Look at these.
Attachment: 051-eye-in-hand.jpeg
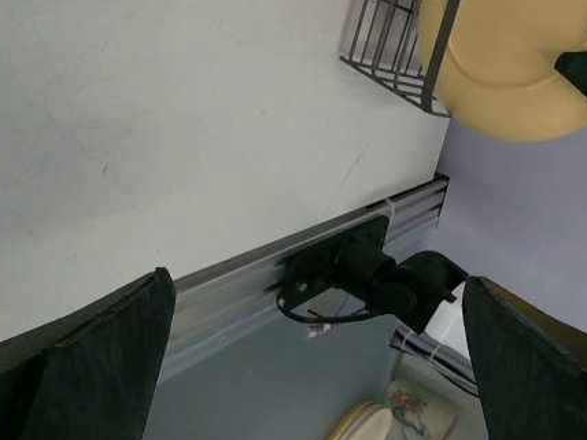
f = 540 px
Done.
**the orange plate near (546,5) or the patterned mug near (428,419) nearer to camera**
The orange plate

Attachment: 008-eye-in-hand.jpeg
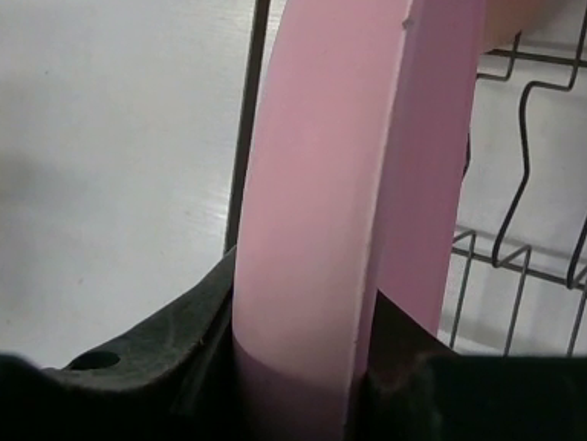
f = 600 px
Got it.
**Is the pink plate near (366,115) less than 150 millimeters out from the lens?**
Yes

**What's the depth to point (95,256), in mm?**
513 millimeters

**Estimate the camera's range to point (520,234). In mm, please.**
333 millimeters

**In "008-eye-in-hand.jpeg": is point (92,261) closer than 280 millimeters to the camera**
No

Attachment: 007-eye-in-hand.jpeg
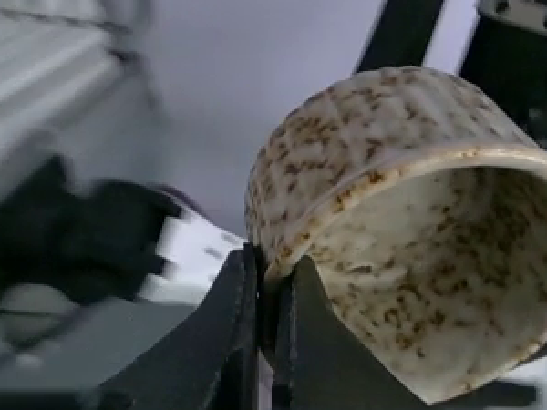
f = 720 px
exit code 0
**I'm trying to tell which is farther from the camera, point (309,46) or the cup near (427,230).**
Point (309,46)

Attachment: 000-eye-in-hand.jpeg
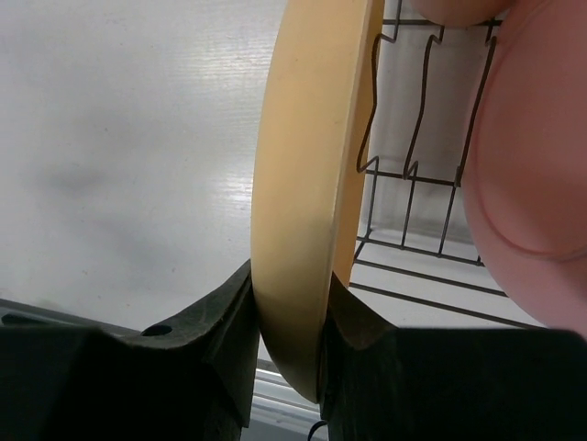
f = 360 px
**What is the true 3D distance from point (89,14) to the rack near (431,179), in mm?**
371 millimeters

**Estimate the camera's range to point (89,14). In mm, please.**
360 millimeters

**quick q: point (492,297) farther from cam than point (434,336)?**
Yes

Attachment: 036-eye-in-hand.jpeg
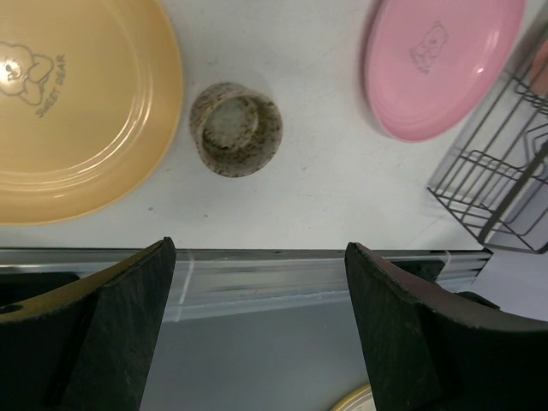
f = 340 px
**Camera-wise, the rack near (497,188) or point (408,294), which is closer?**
Point (408,294)

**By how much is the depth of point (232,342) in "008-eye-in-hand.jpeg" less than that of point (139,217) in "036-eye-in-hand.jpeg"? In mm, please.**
218 millimeters

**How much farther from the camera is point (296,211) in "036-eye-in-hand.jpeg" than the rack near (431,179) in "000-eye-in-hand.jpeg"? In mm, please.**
100 millimeters

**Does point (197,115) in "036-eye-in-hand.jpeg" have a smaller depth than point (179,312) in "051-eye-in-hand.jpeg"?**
Yes

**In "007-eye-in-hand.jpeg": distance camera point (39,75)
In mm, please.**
643 millimeters

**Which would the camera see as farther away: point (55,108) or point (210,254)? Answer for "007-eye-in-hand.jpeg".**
Point (55,108)

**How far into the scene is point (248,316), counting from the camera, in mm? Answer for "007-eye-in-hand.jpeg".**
107 millimeters

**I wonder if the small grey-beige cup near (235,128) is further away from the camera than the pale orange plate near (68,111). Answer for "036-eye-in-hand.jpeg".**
Yes

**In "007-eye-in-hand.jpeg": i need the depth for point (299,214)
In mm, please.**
125 millimeters

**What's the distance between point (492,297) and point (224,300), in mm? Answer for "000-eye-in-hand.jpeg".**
293 millimeters

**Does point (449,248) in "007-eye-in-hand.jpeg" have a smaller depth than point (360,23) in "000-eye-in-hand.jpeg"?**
No

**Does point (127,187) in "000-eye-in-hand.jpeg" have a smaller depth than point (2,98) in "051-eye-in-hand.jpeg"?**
No

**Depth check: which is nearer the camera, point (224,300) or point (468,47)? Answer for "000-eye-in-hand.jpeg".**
Point (224,300)

